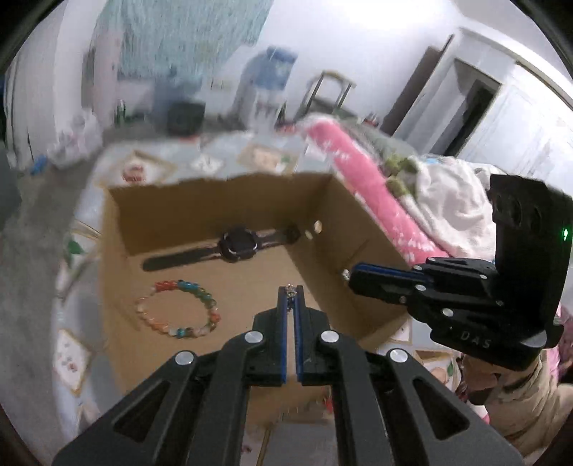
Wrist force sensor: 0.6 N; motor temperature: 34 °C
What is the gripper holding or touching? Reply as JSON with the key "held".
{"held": null}

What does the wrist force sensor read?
0.6 N

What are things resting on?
A table with a patterned covering

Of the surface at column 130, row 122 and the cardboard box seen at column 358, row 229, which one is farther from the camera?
the surface at column 130, row 122

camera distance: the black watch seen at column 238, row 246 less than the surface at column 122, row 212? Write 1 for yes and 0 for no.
0

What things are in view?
An open box, a black watch, a beaded bracelet, a patterned cloth, a water jug and a gripper

